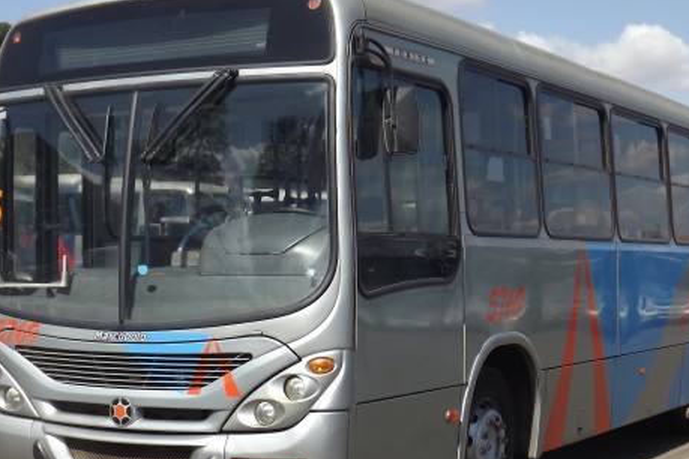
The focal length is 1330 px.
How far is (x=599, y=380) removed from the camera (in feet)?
32.7

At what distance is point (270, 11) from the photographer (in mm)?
7083

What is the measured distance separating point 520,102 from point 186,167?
9.64ft

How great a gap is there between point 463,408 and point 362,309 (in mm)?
1324

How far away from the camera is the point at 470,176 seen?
8.18 meters

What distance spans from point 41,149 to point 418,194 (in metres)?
2.18

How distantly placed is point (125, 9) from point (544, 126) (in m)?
3.28

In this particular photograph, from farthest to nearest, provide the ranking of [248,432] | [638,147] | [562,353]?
[638,147] → [562,353] → [248,432]

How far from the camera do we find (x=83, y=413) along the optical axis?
23.3 ft

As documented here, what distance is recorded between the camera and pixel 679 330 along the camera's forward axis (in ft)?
39.0

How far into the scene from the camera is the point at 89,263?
23.7ft

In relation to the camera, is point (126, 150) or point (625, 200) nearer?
point (126, 150)

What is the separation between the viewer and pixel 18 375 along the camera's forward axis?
7.35 metres

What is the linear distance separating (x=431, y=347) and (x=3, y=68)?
3039 millimetres

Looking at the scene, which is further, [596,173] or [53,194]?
[596,173]

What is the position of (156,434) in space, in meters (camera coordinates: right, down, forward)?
(-0.97, 1.06, 6.83)

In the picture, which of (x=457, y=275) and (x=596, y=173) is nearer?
(x=457, y=275)

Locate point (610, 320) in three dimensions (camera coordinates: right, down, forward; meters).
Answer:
(2.05, 0.70, 10.20)

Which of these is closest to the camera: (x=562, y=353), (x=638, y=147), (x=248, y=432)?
(x=248, y=432)

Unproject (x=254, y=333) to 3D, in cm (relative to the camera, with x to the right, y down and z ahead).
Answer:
(-45, 52, 666)

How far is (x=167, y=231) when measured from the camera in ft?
23.0

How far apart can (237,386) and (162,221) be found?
3.31ft

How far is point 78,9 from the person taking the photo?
773cm
